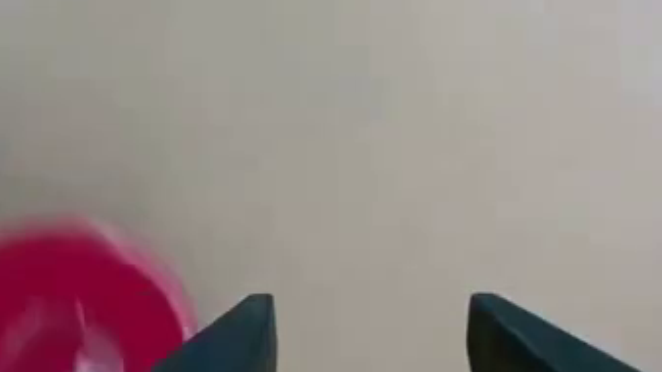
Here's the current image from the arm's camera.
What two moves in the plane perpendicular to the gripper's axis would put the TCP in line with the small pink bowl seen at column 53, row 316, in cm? The in-plane displacement from the gripper axis to the small pink bowl seen at column 53, row 316 amounts to 12.8 cm left and 8.5 cm down.
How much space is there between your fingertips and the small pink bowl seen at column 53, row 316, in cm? Measured from the fingertips, the small pink bowl seen at column 53, row 316 is 21.9 cm away.
